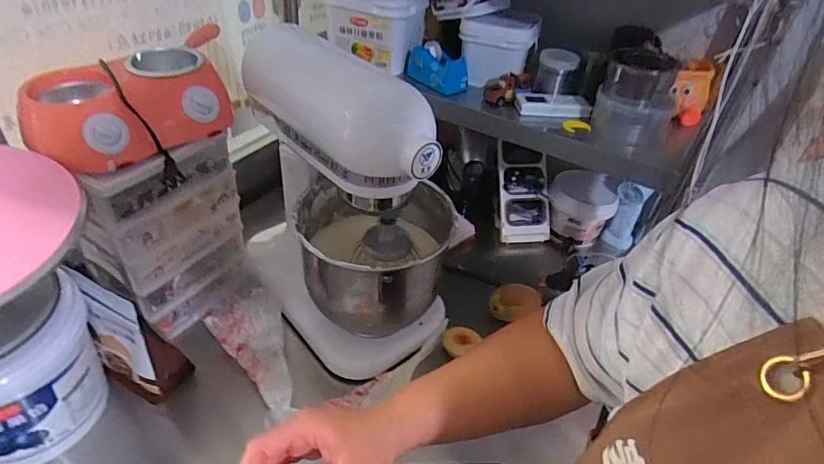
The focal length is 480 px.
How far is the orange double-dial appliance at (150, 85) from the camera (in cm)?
62.8
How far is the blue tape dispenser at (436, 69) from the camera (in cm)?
83.1
